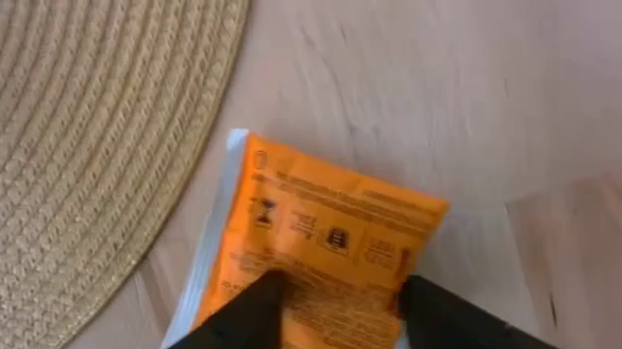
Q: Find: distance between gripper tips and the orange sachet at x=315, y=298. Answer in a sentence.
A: The distance from the fingertips to the orange sachet at x=315, y=298 is 1 centimeter.
